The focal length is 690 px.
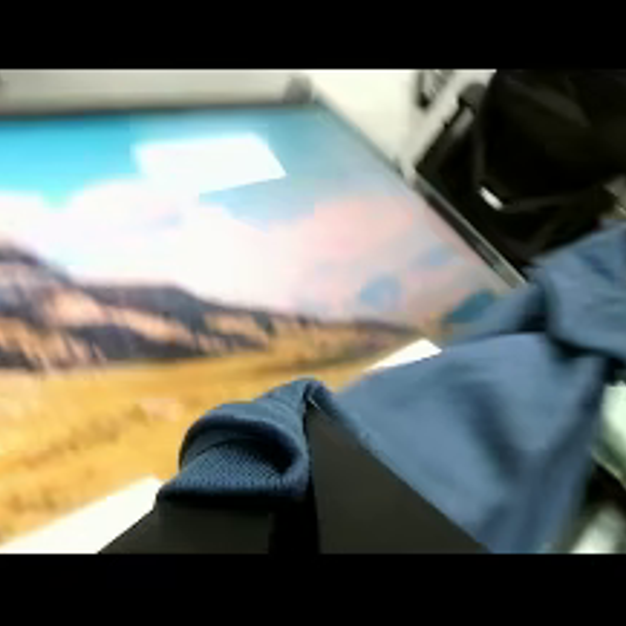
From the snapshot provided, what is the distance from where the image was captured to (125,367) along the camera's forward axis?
70.7 centimetres

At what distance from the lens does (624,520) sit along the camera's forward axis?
3.220 ft

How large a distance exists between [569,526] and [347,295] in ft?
1.386

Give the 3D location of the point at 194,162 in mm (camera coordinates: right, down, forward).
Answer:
(-173, -220, 1013)

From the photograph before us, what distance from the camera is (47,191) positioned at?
81.6cm

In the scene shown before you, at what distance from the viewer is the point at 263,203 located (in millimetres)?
1027

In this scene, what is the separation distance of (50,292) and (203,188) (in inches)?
12.73

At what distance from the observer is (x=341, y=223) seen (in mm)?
1097

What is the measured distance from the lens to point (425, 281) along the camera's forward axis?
110.4 cm

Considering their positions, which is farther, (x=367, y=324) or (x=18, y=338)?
(x=367, y=324)

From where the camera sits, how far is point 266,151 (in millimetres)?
1131

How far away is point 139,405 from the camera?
0.685m

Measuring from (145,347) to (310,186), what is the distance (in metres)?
0.487

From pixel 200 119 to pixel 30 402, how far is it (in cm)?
60.0

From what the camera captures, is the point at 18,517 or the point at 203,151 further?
the point at 203,151

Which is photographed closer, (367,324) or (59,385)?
(59,385)

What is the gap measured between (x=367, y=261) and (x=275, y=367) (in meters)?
0.313

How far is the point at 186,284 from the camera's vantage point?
0.832 meters

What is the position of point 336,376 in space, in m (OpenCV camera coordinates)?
(0.028, 0.078, 0.854)

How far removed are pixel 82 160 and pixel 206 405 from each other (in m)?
0.380

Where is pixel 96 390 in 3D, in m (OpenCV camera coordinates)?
(-0.212, 0.076, 0.672)
